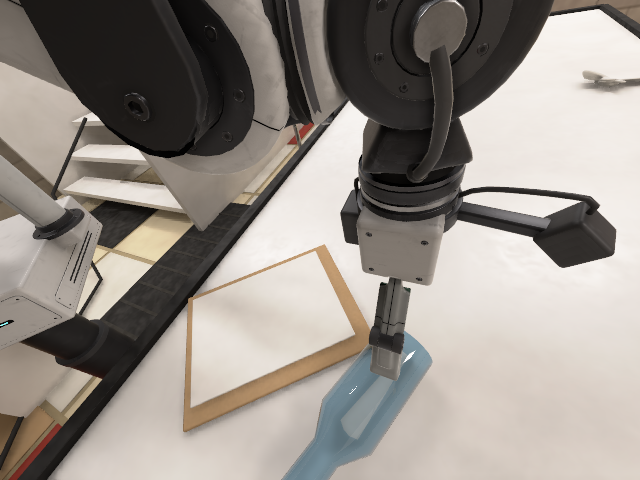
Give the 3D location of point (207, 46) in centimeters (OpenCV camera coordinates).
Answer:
(-4.1, -7.1, 9.4)

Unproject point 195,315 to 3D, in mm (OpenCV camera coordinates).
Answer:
(-279, 169, 572)

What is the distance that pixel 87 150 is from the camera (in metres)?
2.814

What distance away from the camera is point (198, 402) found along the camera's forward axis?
0.444 m

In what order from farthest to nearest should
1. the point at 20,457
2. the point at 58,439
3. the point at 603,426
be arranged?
the point at 20,457 → the point at 58,439 → the point at 603,426

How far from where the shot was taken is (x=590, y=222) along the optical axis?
4.94 inches

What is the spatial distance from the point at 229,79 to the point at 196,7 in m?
0.022

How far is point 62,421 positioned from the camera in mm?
1331

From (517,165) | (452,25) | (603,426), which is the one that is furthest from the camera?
(517,165)

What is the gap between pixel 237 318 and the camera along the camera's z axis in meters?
0.545

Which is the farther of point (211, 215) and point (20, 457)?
point (211, 215)

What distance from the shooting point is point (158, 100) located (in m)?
0.087

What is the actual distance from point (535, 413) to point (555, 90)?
47.04 inches

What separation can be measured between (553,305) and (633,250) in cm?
21.8

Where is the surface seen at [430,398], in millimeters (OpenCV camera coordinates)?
(171, 245, 394)

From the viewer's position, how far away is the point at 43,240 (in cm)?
47.6

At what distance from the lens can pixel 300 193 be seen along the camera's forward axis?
0.840 meters

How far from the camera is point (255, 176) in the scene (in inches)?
104.90

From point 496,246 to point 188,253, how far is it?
6.645 ft

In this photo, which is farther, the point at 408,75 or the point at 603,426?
the point at 603,426

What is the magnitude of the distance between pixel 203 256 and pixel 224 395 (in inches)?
65.95

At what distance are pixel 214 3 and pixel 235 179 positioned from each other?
8.202ft

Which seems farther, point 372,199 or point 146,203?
point 146,203
